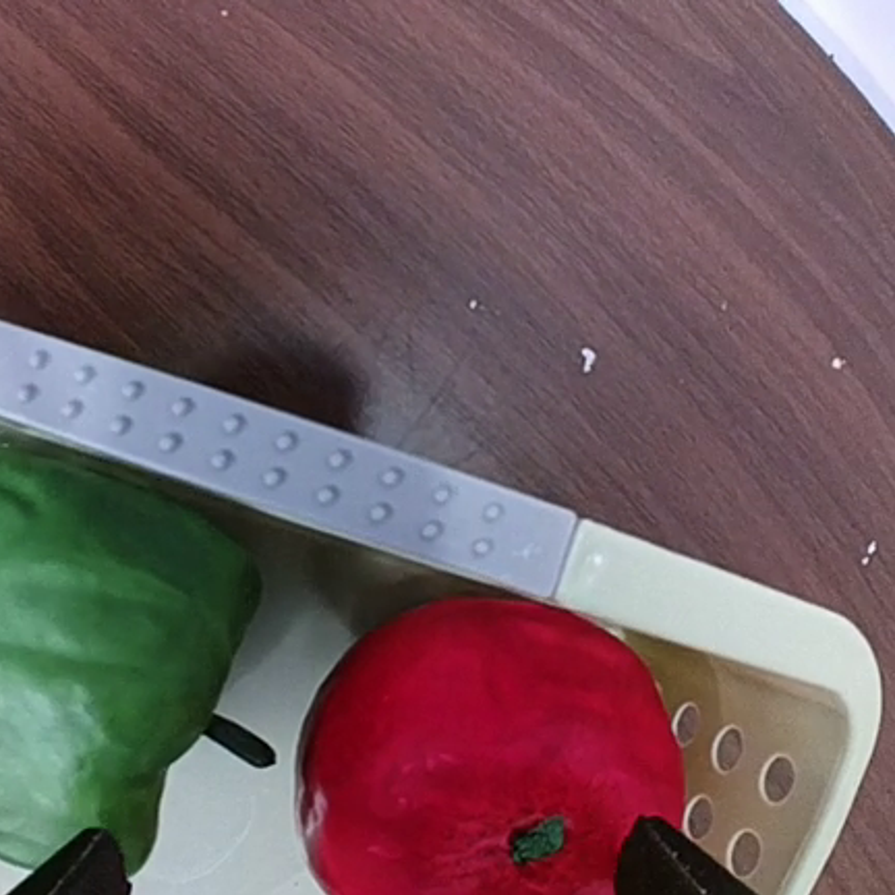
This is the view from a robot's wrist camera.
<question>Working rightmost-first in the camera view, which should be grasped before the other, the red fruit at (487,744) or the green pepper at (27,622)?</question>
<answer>The red fruit</answer>
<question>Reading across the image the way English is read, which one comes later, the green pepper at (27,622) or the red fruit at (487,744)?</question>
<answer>The red fruit</answer>
